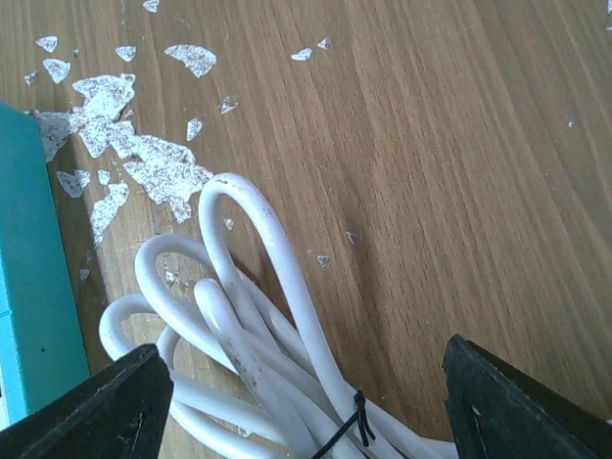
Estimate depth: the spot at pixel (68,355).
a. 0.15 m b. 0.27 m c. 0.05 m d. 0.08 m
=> a
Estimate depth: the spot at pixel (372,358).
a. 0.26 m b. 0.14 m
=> b
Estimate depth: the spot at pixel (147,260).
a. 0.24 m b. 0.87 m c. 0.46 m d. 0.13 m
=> d
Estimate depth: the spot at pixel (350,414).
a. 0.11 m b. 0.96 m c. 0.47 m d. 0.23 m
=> a
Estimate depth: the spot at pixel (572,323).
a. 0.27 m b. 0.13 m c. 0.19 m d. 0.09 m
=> b
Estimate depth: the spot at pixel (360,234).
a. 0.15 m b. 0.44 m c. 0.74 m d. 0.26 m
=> a
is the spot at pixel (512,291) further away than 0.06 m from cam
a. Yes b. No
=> a
